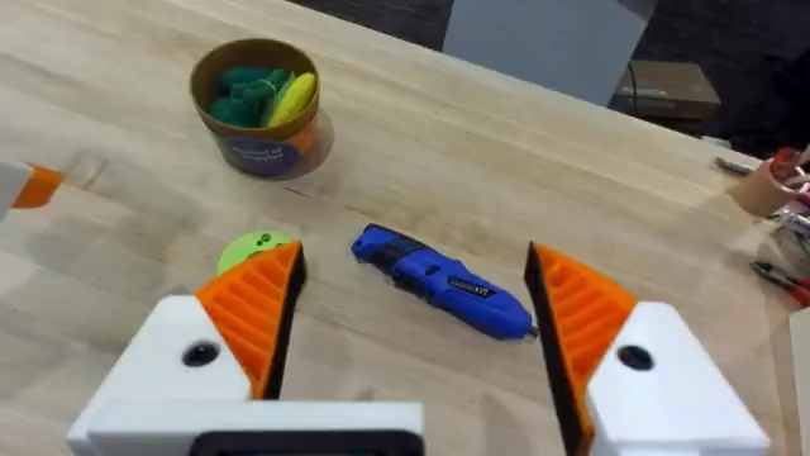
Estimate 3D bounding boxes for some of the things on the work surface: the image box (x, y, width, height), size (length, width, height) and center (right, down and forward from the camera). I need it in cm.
1. blue electric screwdriver: [352, 224, 185, 115]; [20.6, 4.8, 4.6]; [4.0, 6.3, 49.8] cm
2. pen cup: [190, 39, 130, 137]; [14.5, 13.7, 8.9]; [-17.1, -13.5, 55.2] cm

